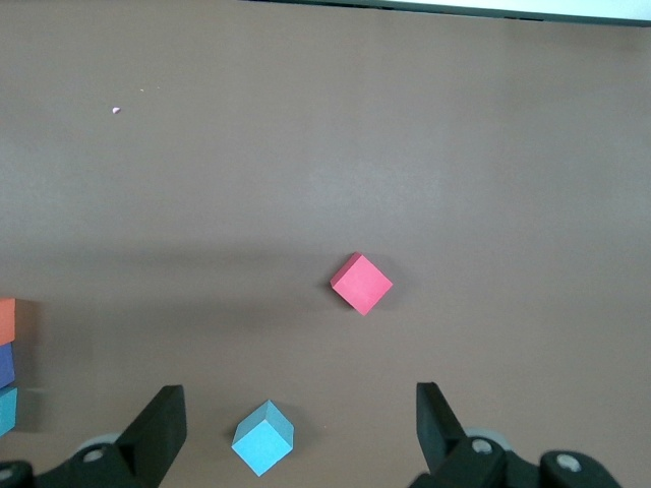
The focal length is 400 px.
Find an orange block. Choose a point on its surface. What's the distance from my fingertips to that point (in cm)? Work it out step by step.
Where the fingertips would meet: at (302, 388), depth ≈ 16.4 cm
Orange block: at (7, 304), depth ≈ 54.6 cm
Forward = object depth − fingertip depth = 54.6 − 16.4 = 38.2 cm
Right of the fingertips ≈ -43.8 cm
Down from the fingertips ≈ 2.3 cm
Total distance = √(forward² + right² + down²) = √(38.2² + (-43.8)² + 2.3²) = 58.2 cm
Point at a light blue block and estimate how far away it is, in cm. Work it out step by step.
Position in the image: (262, 441)
Edges: (242, 457), (286, 418)
Apparent span = √((286 − 242)² + (457 − 418)²) = 59 px
Actual span ≈ 7.8 cm
Distance = focal length × actual span / apparent span = 400 × 7.8 / 59 = 52.9 cm
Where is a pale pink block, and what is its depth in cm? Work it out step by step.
Position in the image: (360, 284)
Edges: (343, 267), (379, 300)
Apparent span = √((379 − 343)² + (300 − 267)²) = 49 px
Actual span ≈ 6.6 cm
Distance = focal length × actual span / apparent span = 400 × 6.6 / 49 = 53.9 cm
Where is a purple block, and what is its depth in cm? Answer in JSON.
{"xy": [7, 366], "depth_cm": 55.2}
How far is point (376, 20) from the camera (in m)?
0.563
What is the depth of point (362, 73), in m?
0.567
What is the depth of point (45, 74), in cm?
54.1
